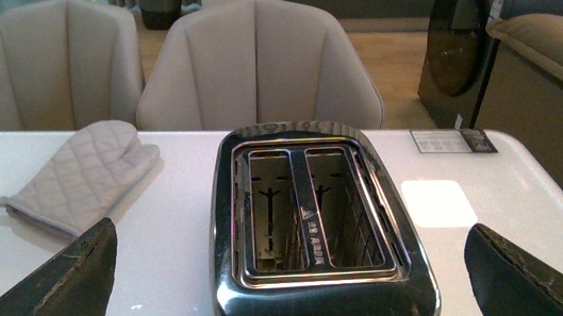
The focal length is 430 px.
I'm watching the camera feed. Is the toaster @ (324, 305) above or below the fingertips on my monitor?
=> below
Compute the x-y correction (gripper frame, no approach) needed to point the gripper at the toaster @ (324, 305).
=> 1.3 in right, then 5.9 in down
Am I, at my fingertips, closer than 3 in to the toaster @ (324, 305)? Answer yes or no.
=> no
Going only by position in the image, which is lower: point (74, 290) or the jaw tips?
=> point (74, 290)
